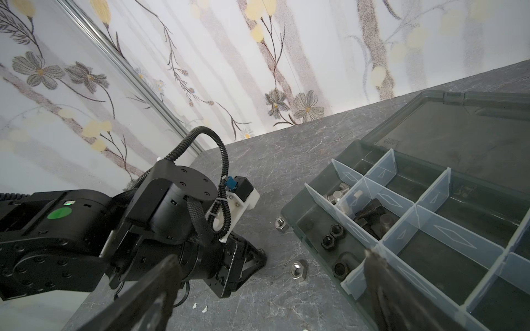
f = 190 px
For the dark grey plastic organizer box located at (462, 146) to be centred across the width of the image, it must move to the left.
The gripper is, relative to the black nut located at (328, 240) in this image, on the left.
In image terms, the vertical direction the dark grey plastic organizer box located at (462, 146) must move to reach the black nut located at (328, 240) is down.
